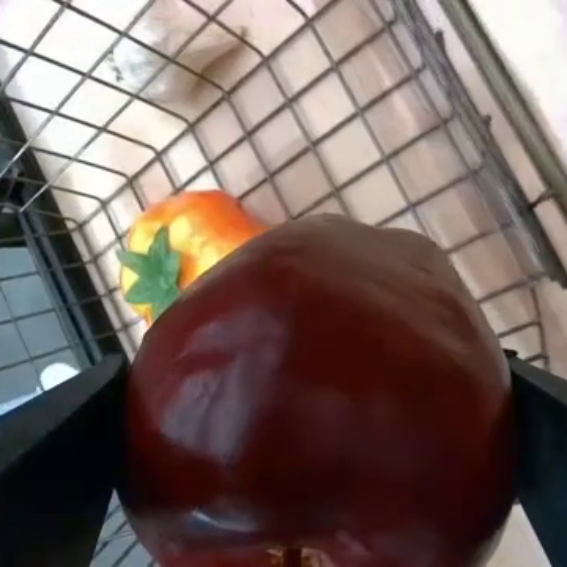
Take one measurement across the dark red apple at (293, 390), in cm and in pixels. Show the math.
Physical span: about 6.5 cm
Edge pixels: (128, 390), (509, 390)
Span in the image = 509 - 128 = 381 px
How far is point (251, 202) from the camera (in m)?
0.28
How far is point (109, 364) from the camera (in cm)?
10.1
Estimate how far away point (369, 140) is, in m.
0.24
